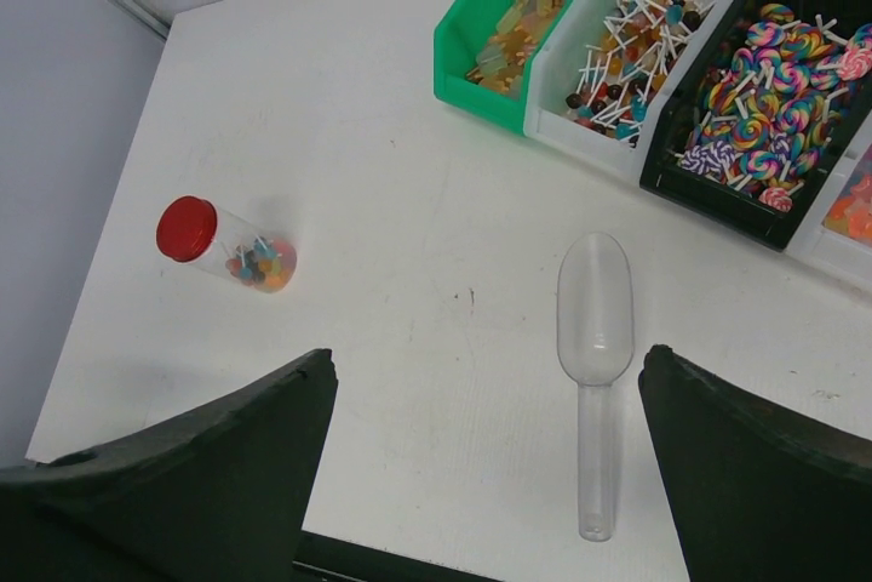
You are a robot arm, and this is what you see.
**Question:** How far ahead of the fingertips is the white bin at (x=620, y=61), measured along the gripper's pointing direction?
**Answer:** 0.384 m

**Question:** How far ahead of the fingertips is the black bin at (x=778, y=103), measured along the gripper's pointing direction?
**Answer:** 0.289 m

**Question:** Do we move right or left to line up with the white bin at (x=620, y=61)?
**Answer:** right

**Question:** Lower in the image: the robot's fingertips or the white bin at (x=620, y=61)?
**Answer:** the robot's fingertips

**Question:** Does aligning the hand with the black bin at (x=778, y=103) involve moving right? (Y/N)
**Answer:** Y

